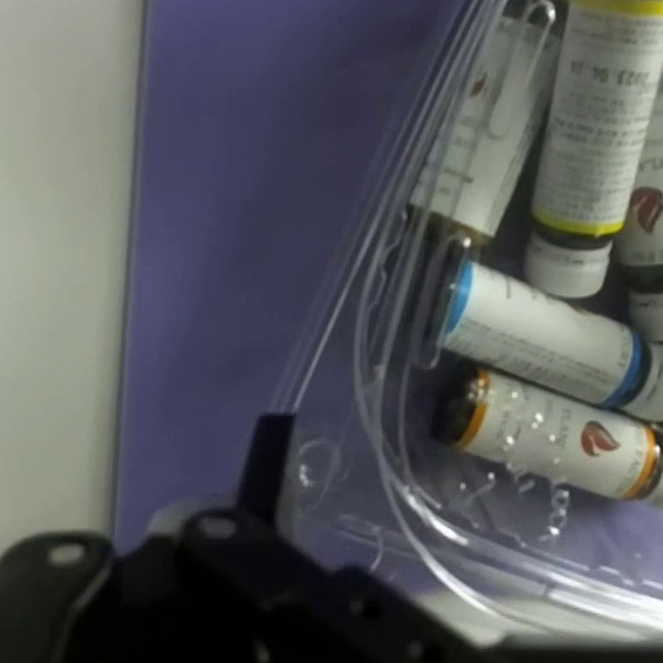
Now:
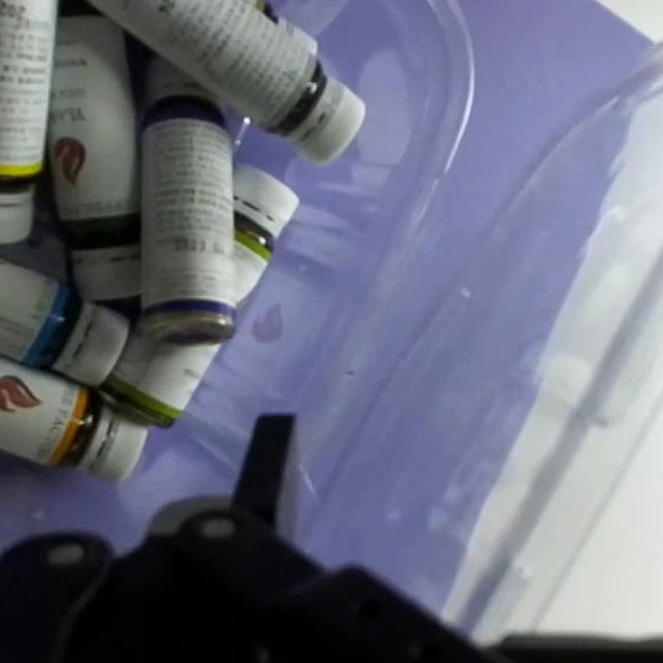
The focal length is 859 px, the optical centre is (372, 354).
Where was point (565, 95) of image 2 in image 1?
out of view
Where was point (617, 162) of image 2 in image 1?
out of view
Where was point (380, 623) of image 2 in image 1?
on the gripper
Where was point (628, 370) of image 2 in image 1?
out of view
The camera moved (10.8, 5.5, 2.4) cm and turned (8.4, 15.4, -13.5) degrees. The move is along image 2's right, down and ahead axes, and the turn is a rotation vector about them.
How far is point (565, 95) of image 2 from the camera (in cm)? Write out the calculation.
Match in image 1: out of view, so can't triangulate
Estimated depth: about 30.9 cm
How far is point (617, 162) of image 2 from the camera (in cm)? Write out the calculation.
Match in image 1: out of view, so can't triangulate
Estimated depth: about 32.4 cm
